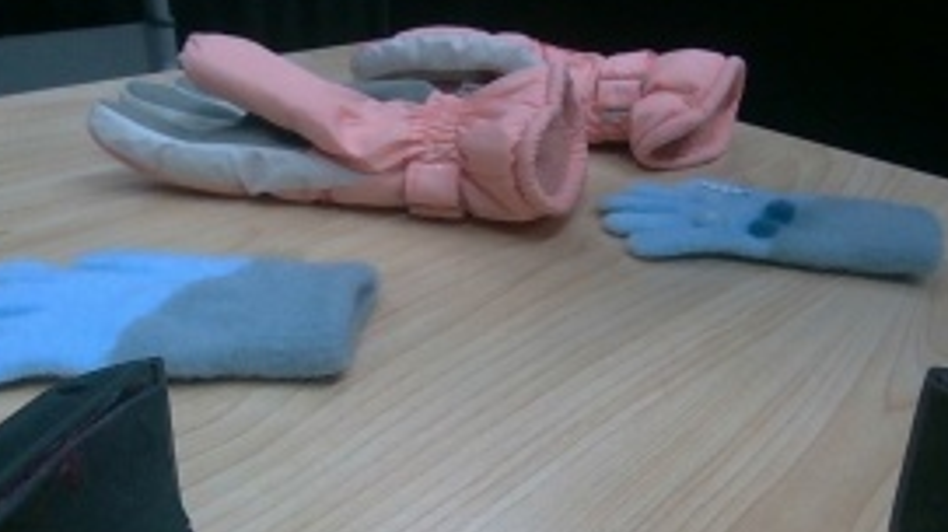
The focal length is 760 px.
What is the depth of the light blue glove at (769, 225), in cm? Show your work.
Physical size ≈ 13.3 cm
Edge pixels: (602, 213), (940, 239)
Size in the image = sqrt((940 - 602)^2 + (239 - 213)^2) = 339 px
Depth = focal length * physical size / size in the image = 760 * 13.3 / 339 = 29.8 cm
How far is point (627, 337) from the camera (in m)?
0.252
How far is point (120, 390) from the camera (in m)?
0.080
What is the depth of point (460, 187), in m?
0.300
